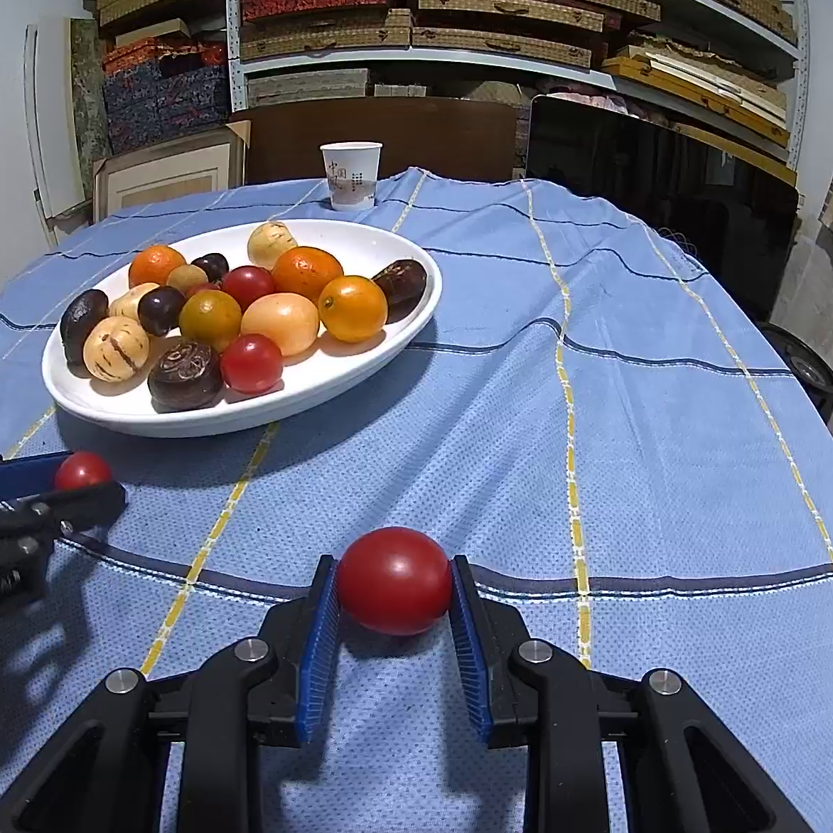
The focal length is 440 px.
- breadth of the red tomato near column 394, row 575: 31 mm.
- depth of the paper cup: 418 mm.
